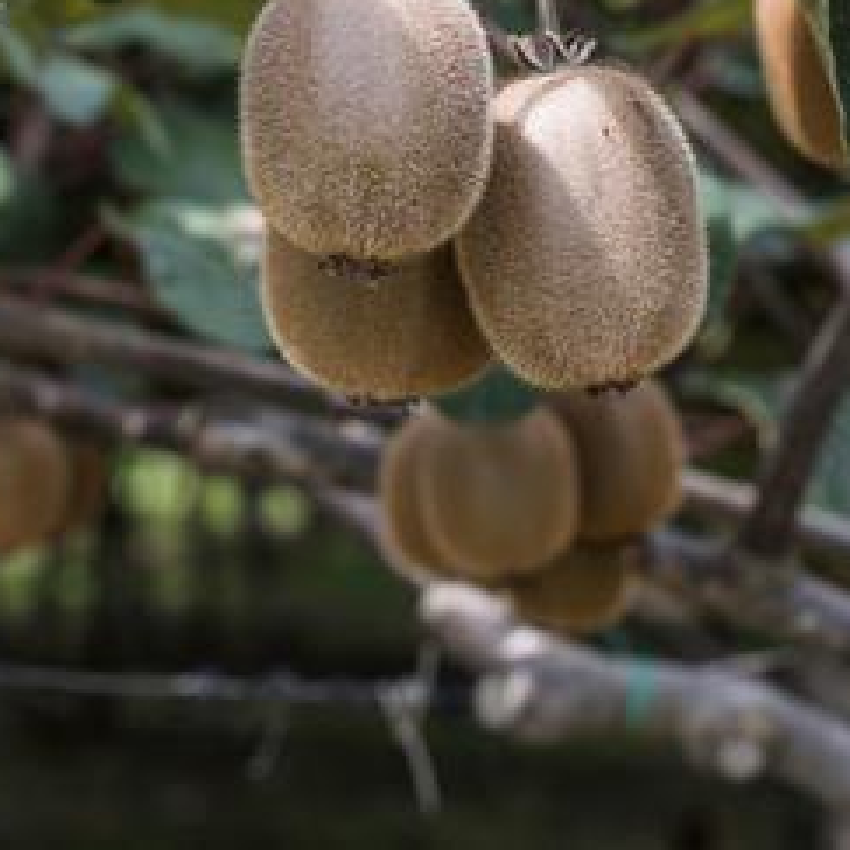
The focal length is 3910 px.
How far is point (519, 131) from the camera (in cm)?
79.7
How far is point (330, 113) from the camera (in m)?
0.763
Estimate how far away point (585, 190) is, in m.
0.787
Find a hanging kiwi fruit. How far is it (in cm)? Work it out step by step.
Position in the image: (372, 323)
Opposite edges: (260, 292), (487, 355)
Apparent size = sqrt((487 - 260)^2 + (355 - 292)^2) = 236 px
Real size: about 4.9 cm
Depth = focal length * real size / apparent size = 3910 * 4.9 / 236 = 81.2 cm
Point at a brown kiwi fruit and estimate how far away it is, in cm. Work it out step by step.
Position in the image: (585, 232)
Opposite edges: (585, 68), (585, 386)
Apparent size = 386 - 68 = 318 px
Real size: about 6.4 cm
Depth = focal length * real size / apparent size = 3910 * 6.4 / 318 = 78.7 cm
